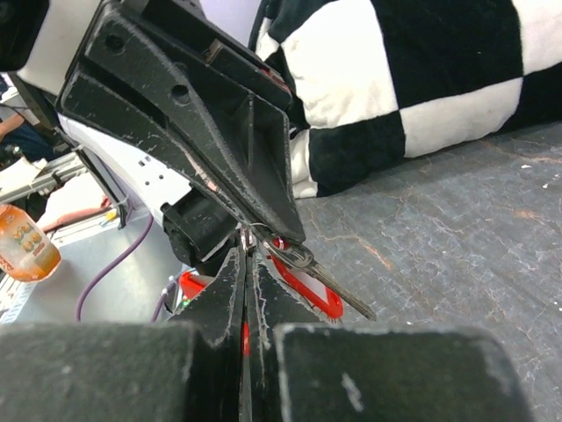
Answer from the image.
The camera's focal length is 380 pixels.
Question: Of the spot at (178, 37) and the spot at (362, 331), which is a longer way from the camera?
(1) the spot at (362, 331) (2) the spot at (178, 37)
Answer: 2

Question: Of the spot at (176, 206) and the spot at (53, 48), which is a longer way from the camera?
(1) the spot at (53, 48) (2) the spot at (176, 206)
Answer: 2

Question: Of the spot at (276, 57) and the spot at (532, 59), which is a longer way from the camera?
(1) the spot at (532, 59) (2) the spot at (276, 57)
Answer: 2

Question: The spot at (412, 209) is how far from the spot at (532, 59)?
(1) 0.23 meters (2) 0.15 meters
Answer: 1

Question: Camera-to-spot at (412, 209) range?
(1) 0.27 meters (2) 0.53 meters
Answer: 2

